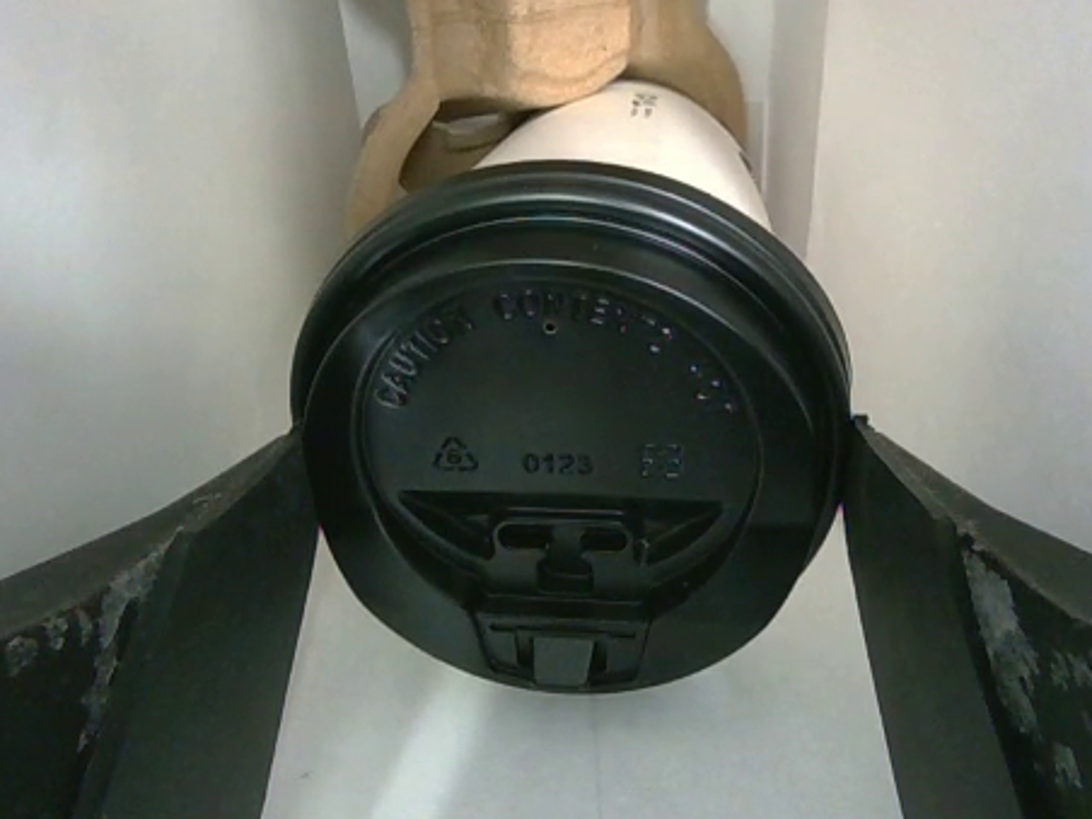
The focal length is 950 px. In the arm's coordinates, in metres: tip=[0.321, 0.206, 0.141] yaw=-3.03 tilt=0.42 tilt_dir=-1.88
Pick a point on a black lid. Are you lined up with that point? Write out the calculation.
Black lid: at (573, 378)
Where the gripper would land: (581, 459)
Error right in the picture ~ -0.002 m
Error up in the picture ~ 0.020 m
Picture right, in the arm's axes = (cos(yaw), sin(yaw)) = (cos(-3.03), sin(-3.03)) = (-0.994, -0.111)
Picture up, in the arm's axes = (-sin(yaw), cos(yaw)) = (0.111, -0.994)
Move = error right * picture right + error up * picture up = -0.002 * (-0.994, -0.111) + 0.020 * (0.111, -0.994) = (0.004, -0.020) m
Goal = tip + move = (0.321, 0.206) + (0.004, -0.020) = (0.325, 0.186) m
Distance to move = sqrt(0.004**2 + (-0.020)**2) = 0.02040 m
Lined up (within 0.02 m)? 0.02040 >= 0.02, so no
